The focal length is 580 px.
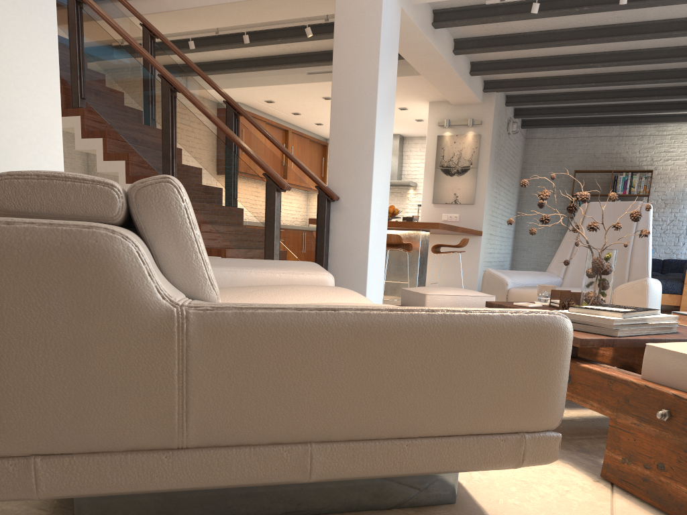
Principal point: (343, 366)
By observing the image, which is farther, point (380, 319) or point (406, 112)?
point (406, 112)

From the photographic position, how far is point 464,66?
745 cm

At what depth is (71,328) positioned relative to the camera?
92 centimetres

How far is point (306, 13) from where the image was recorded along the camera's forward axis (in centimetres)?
585

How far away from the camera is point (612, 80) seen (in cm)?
785

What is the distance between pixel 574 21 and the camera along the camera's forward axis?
20.3ft

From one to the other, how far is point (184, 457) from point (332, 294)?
1.45 m

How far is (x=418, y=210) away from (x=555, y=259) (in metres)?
8.35

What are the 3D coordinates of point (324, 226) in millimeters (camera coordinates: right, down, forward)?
(-175, -1276, 5347)

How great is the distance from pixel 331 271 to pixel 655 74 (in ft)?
18.2

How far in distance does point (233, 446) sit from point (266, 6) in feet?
19.6

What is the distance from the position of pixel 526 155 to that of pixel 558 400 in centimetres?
1164

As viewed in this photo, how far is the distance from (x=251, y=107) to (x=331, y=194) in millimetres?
5661

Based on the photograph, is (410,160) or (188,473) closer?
(188,473)

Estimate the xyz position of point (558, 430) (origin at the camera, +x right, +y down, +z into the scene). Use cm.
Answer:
(79, 23, 215)

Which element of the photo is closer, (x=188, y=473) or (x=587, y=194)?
(x=188, y=473)

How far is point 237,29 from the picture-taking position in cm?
689

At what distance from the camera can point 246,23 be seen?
6.19 metres

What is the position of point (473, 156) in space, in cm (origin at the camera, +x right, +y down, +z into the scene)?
(196, -315, 877)

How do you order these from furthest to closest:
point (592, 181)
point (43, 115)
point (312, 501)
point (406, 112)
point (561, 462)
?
point (592, 181), point (406, 112), point (43, 115), point (561, 462), point (312, 501)

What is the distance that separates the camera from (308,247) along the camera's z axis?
549 cm

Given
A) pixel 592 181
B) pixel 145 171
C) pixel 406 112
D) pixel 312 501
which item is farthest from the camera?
pixel 592 181

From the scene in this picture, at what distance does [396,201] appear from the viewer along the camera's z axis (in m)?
12.2
